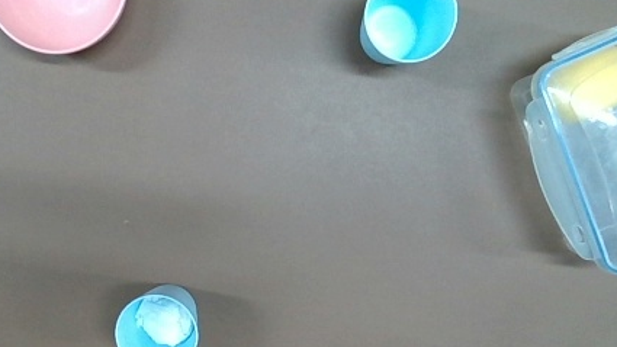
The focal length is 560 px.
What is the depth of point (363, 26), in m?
0.50
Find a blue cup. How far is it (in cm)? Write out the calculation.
Location: (413, 9)
Edges: (363, 15), (456, 15)
Apparent size = 456 − 363 = 93 px
True size ≈ 8.3 cm
Depth = focal length × true size / apparent size = 560 × 8.3 / 93 = 50.0 cm
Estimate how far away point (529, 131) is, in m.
0.51
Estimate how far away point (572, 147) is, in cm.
48.6
